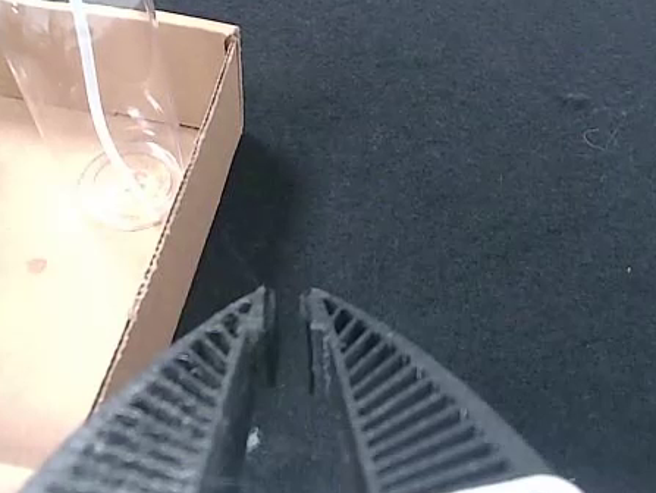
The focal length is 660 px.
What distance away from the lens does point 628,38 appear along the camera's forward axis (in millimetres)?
338

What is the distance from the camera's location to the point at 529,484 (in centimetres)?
8.6

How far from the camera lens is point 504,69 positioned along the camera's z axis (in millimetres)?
323

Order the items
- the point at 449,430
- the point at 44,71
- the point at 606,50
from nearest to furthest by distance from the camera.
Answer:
the point at 449,430 < the point at 44,71 < the point at 606,50

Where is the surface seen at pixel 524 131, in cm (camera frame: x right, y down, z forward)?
(9.0, -5.3, 30.2)

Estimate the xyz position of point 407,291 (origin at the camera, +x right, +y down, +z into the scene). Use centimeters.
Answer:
(3.1, 1.7, 25.8)

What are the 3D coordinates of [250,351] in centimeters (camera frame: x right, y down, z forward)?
(-1.4, 1.9, 12.3)

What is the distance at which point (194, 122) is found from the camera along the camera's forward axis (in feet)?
0.908

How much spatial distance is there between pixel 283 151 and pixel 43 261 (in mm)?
106

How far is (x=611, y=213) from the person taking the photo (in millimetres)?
280

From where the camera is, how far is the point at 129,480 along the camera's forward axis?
0.301ft

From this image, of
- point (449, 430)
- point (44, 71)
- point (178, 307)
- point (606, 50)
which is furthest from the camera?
point (606, 50)

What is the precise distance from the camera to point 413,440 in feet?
0.322

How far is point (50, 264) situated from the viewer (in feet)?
0.791

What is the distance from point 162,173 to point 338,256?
0.244ft

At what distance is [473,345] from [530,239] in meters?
0.054

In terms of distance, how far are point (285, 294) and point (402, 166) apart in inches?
3.14

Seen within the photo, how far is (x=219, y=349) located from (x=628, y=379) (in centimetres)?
17.8

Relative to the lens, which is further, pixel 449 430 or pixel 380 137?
pixel 380 137

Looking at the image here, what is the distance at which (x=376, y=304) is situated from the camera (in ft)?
0.833

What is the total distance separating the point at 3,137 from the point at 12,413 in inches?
4.58

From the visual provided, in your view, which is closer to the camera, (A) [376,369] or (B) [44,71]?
(A) [376,369]
